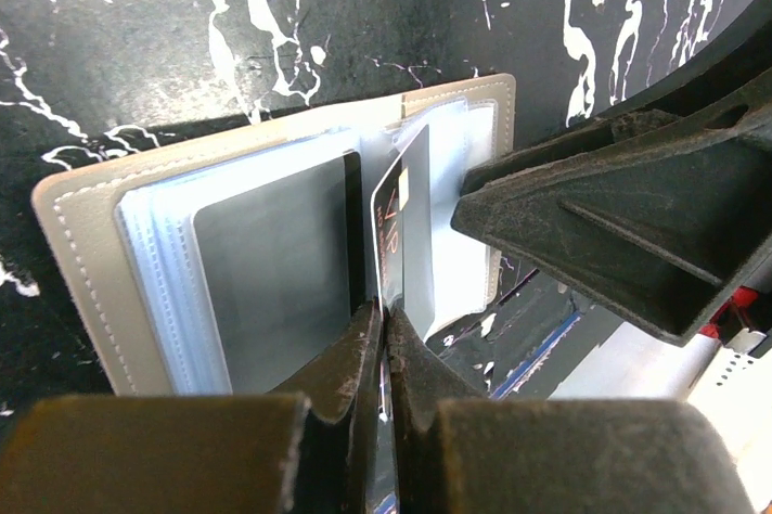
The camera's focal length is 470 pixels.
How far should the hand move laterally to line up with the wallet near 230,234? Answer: Left by 41 mm.
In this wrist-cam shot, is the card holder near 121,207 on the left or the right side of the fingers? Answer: Left.
